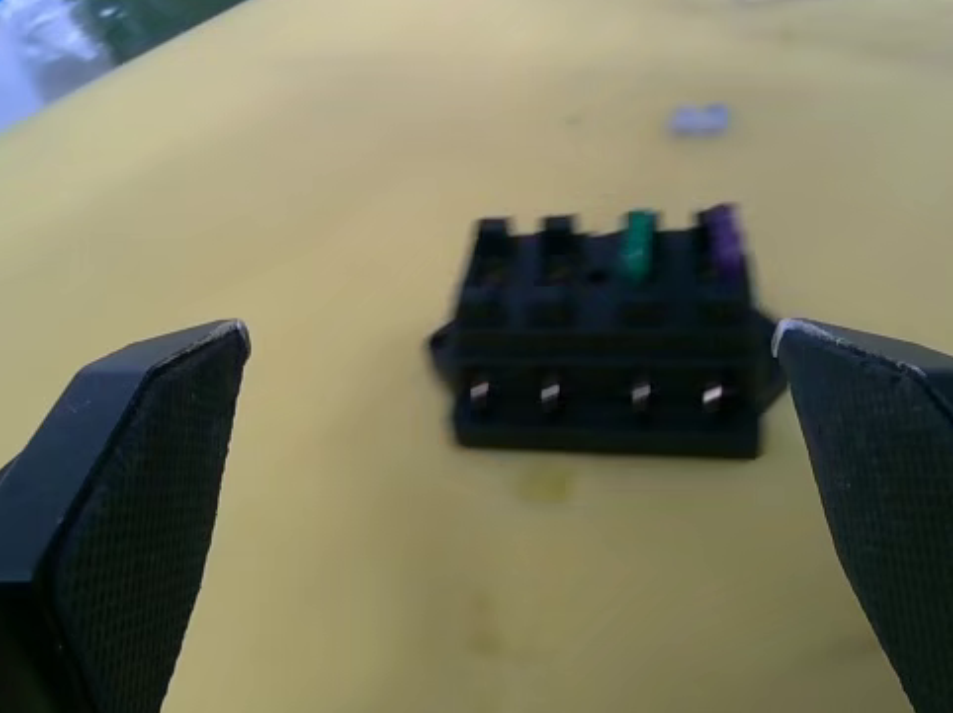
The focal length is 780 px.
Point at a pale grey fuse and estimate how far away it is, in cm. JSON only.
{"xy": [700, 117], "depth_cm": 25.7}
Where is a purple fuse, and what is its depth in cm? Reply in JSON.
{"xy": [716, 232], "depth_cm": 16.5}
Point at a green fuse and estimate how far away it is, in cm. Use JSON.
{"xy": [639, 239], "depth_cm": 16.5}
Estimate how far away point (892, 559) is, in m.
0.077
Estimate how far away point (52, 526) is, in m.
0.059
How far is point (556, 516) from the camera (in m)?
0.156
